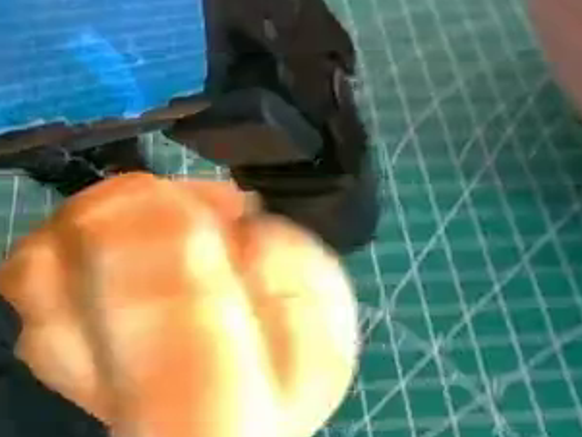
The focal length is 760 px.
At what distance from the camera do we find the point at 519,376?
185 mm

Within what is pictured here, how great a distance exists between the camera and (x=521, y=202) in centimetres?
21.8

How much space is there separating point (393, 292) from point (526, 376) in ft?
0.120

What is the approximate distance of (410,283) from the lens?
19.9 centimetres

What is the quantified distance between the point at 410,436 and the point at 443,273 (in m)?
0.046

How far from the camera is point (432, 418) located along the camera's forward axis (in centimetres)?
17.7

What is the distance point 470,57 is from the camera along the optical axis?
10.03 inches

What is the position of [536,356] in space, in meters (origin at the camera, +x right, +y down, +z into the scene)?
(0.058, 0.033, 0.189)

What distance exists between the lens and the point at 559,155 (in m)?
0.230

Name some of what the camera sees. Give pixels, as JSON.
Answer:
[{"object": "bread roll", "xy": [190, 341]}]

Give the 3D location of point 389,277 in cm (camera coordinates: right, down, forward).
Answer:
(2.5, 1.5, 19.9)

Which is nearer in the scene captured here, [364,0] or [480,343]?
[480,343]

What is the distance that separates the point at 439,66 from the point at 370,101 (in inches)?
1.13

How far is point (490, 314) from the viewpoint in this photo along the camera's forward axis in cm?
19.5

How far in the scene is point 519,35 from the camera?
0.263 metres

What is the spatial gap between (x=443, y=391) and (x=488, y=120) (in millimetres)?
92
